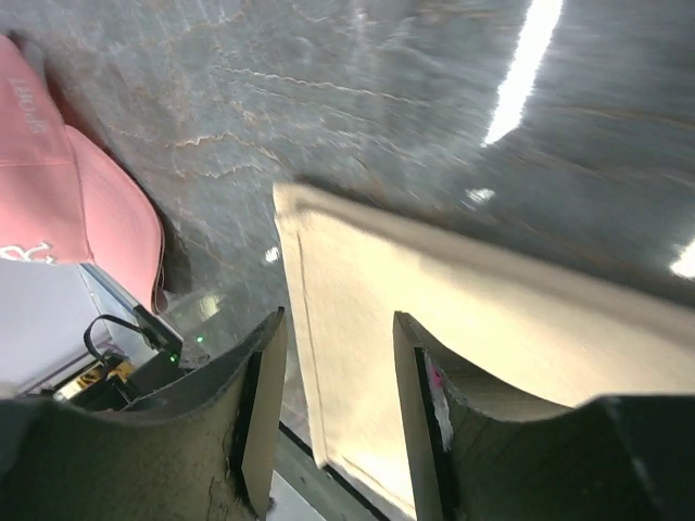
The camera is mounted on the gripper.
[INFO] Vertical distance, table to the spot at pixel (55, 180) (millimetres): 43
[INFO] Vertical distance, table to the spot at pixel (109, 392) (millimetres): 90
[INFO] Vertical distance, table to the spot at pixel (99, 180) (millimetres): 19
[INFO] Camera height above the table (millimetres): 133
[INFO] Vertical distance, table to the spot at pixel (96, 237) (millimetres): 40
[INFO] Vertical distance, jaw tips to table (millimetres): 55
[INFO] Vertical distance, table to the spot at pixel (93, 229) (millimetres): 39
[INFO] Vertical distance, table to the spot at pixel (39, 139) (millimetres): 37
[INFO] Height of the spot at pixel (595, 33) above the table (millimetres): 0
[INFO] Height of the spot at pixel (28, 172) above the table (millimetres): 56
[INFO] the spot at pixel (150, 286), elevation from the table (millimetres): 34
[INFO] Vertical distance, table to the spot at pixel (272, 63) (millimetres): 0
